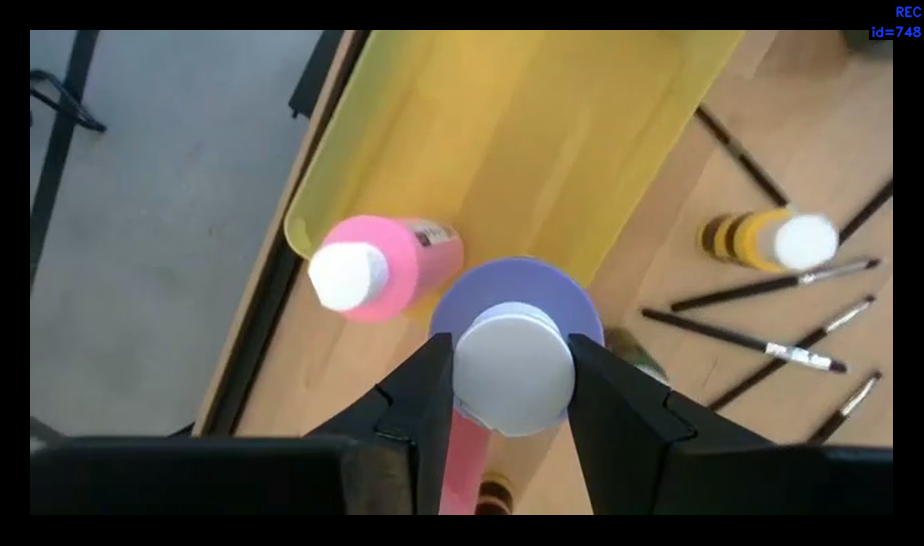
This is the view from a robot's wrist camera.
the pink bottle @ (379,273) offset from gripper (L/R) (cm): left 4.6
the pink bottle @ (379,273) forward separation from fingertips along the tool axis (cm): 7.6
